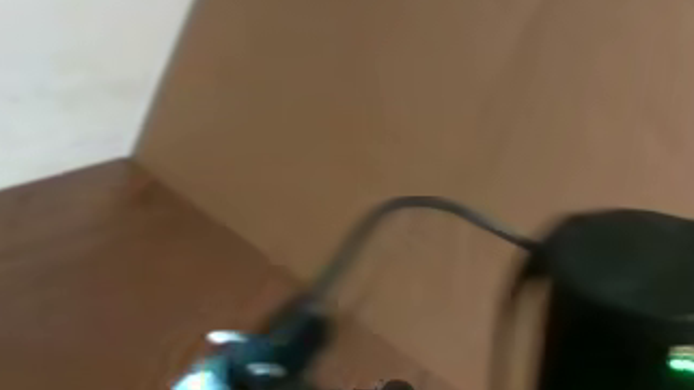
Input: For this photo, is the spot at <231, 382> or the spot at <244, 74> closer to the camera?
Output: spot at <231, 382>
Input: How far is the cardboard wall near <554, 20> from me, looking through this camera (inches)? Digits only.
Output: 31.8
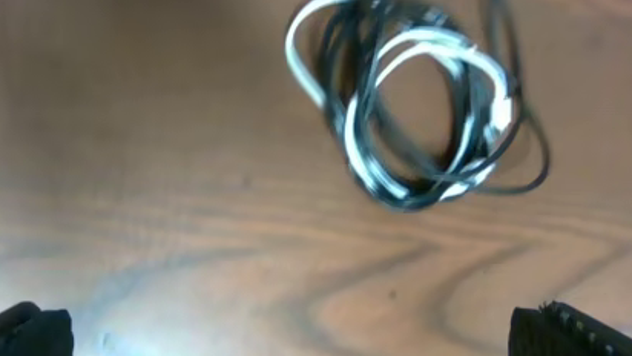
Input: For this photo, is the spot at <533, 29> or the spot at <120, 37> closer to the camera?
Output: spot at <120, 37>
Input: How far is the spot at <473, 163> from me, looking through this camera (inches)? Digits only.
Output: 12.8
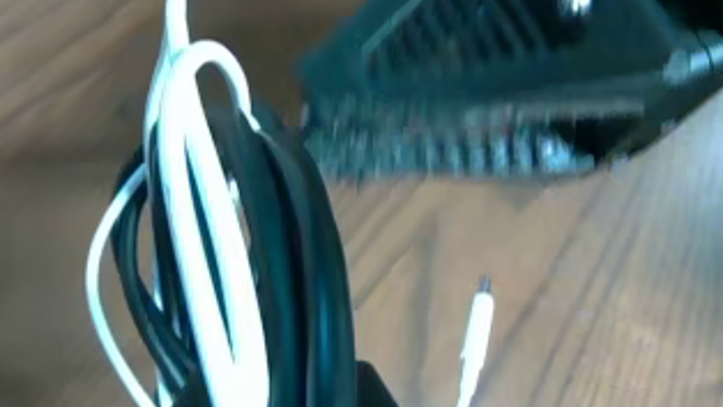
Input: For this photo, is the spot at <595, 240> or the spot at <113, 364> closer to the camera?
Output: spot at <113, 364>
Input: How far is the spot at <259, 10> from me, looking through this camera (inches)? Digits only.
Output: 16.4
